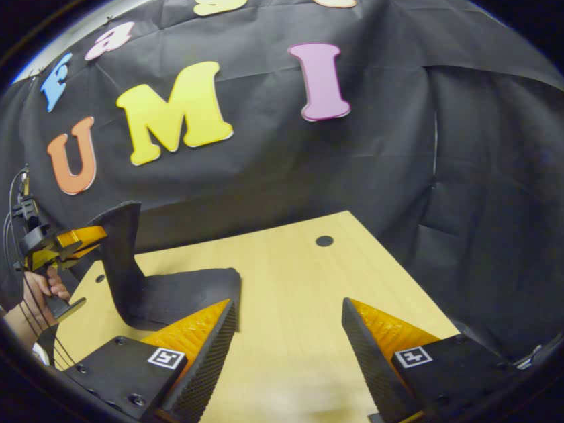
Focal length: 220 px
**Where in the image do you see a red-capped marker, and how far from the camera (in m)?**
I can't see the red-capped marker here.

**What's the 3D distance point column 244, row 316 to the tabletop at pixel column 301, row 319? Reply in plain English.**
The actual distance between point column 244, row 316 and the tabletop at pixel column 301, row 319 is close to 0.125 m.

